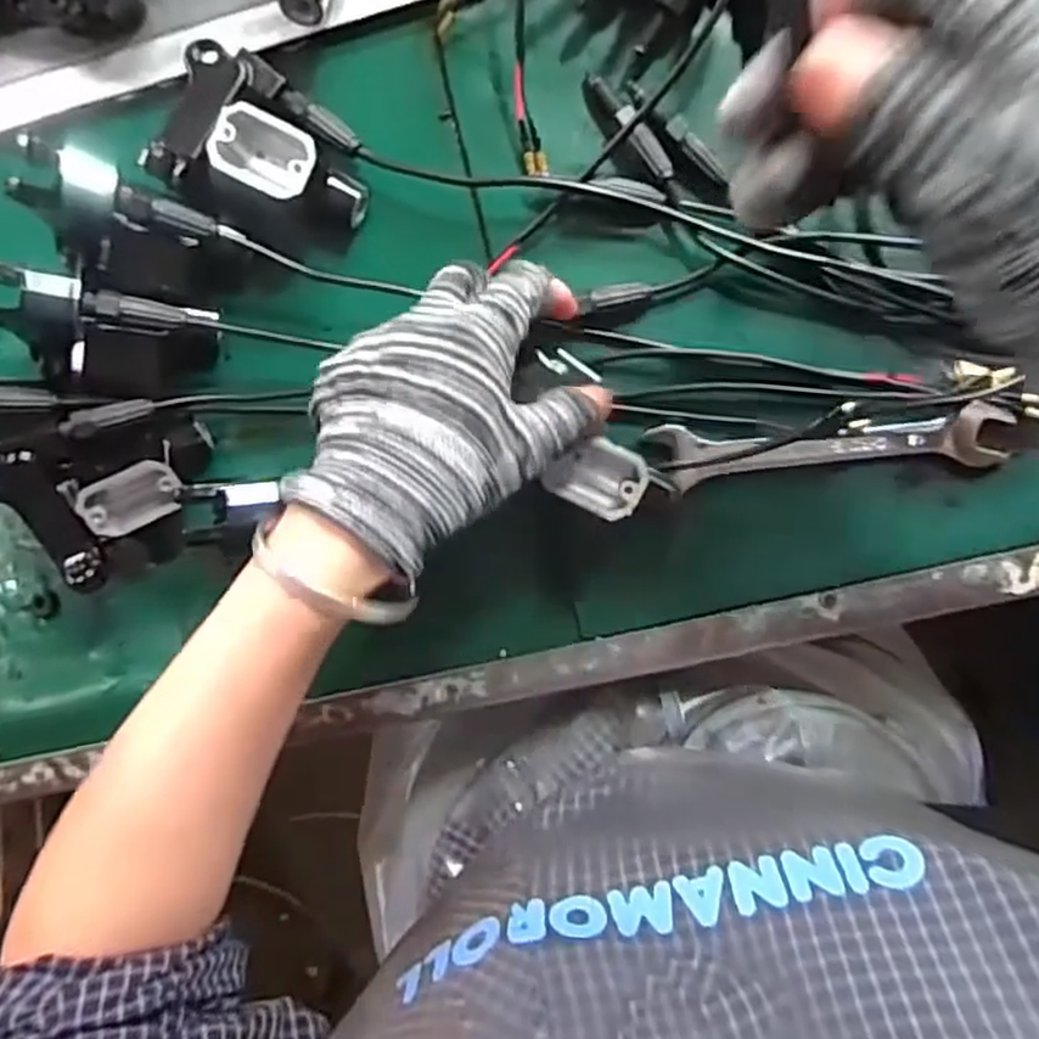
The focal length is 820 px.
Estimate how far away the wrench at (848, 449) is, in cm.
33.1
